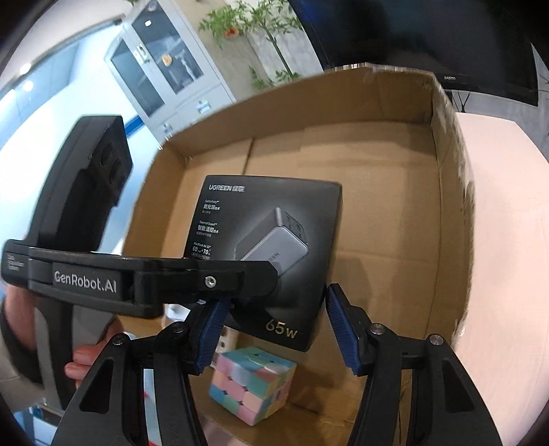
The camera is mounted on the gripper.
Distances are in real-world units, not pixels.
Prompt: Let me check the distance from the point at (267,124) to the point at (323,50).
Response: They're about 71.2 cm apart.

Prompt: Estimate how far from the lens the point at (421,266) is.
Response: Somewhere near 14.8 cm.

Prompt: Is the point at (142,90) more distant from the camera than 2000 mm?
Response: No.

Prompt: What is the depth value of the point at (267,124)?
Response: About 27.8 cm from the camera.

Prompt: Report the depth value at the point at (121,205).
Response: The point at (121,205) sits about 121.9 cm away.

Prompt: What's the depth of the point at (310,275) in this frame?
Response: Maybe 11.5 cm.

